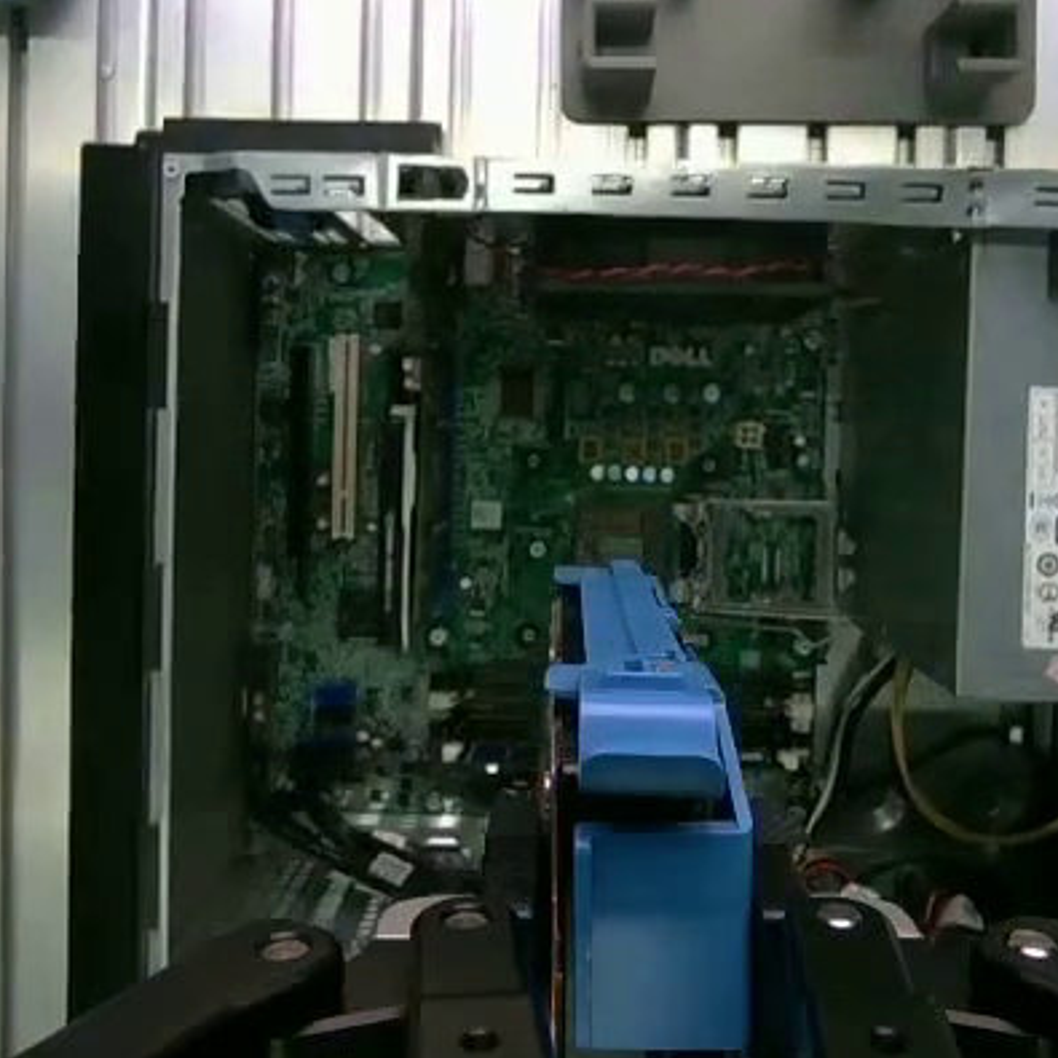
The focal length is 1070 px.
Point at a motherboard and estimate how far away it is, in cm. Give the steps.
Position in the image: (483, 413)
Edge pixels: (259, 515), (837, 533)
Span in pixels = √((837 - 259)² + (533 - 515)²) = 578 px
True span ≈ 24.4 cm
Distance from the camera = focal length · true span / span in pixels = 1070 · 24.4 / 578 = 45.2 cm
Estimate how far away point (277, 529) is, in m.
0.457
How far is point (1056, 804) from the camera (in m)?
0.457
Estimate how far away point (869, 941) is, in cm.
10.8
